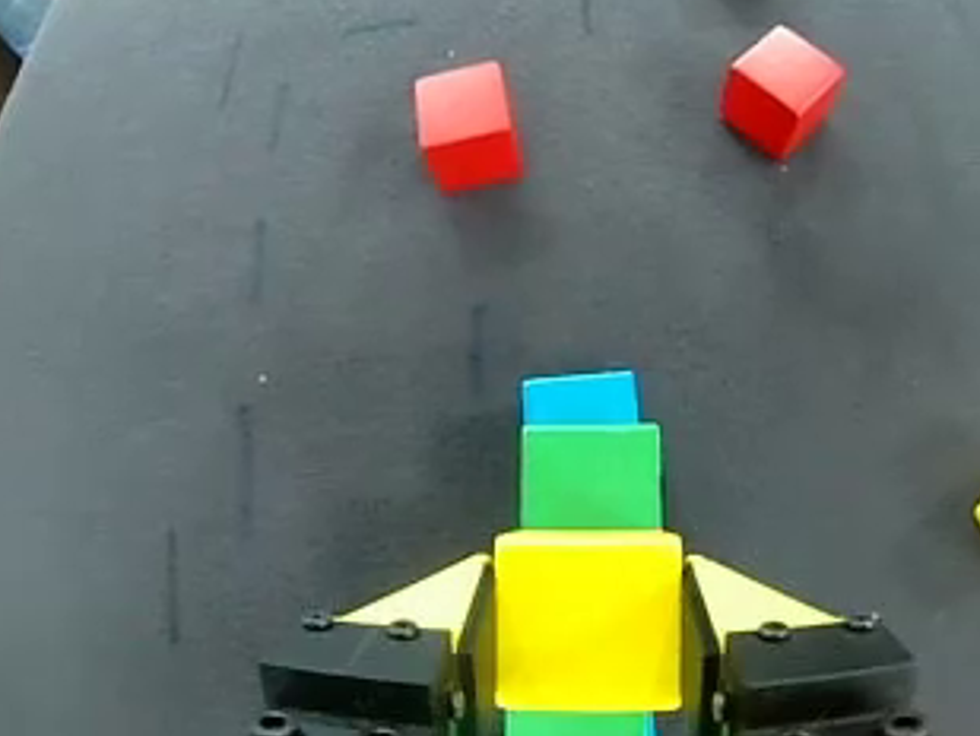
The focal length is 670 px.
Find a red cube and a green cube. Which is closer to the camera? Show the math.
Red cube: at (784, 84), depth ≈ 20.9 cm
Green cube: at (588, 474), depth ≈ 14.2 cm
Depths: 14.2 < 20.9
Closer: green cube
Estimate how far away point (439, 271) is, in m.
0.223
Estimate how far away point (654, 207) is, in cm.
22.8
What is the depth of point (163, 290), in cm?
22.5
